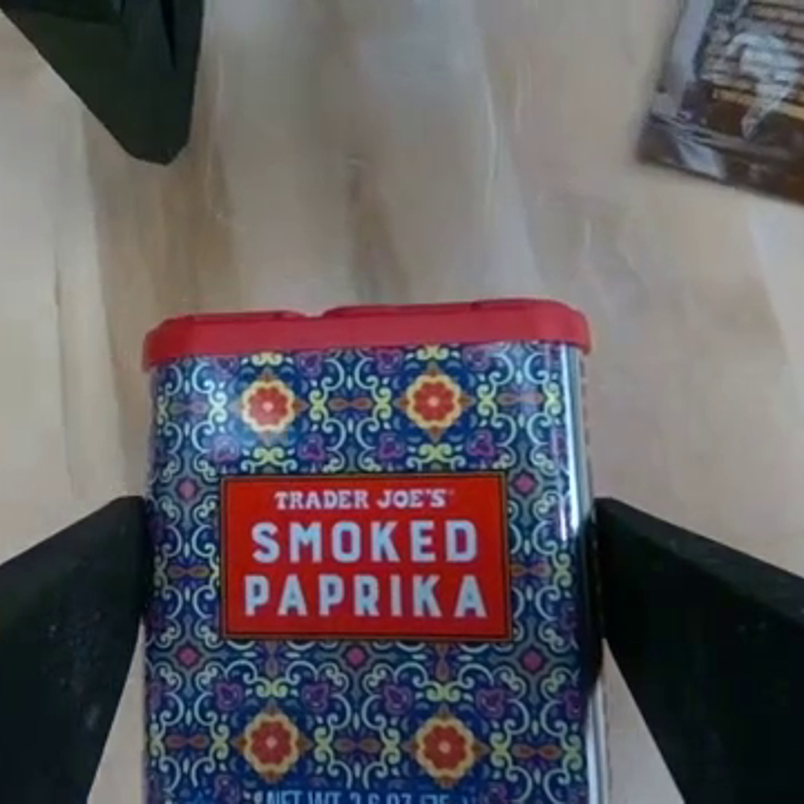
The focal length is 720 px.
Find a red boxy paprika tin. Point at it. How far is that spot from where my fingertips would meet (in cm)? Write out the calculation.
Where the fingertips would meet: at (370, 529), depth ≈ 10.9 cm
Red boxy paprika tin: at (369, 637), depth ≈ 9.0 cm
Forward = object depth - fingertip depth = 9.0 - 10.9 = -1.9 cm
Right of the fingertips ≈ -0.2 cm
Down from the fingertips ≈ 1.0 cm
Distance = √(forward² + right² + down²) = √((-1.9)² + (-0.2)² + 1.0²) = 2.2 cm
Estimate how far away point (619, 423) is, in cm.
13.3
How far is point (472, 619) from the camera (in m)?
0.089
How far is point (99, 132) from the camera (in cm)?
14.8
